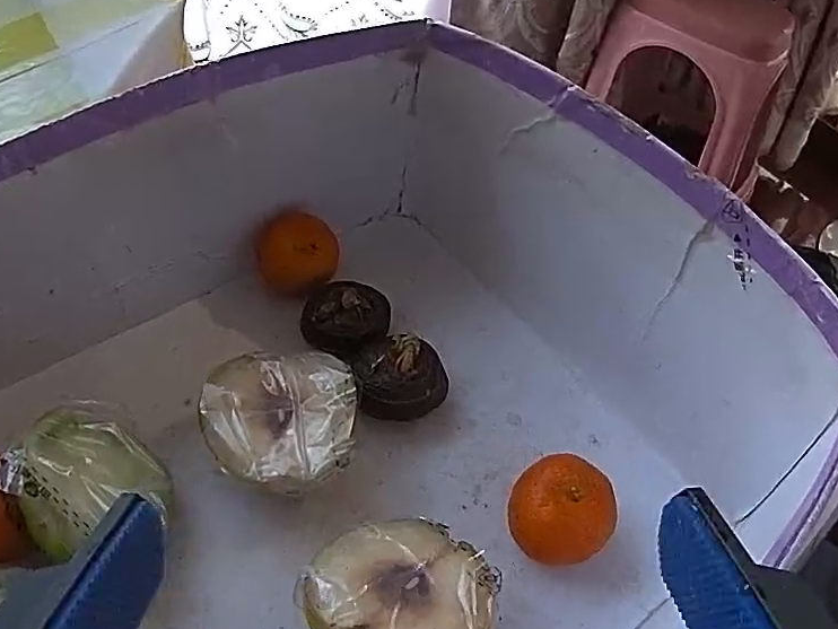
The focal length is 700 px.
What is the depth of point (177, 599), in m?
0.23
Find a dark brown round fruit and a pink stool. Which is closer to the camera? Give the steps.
Dark brown round fruit: at (400, 370), depth ~ 27.9 cm
Pink stool: at (726, 29), depth ~ 92.3 cm
Compare the depths: 27.9 < 92.3
Closer: dark brown round fruit
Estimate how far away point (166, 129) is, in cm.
25.5
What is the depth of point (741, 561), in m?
0.09
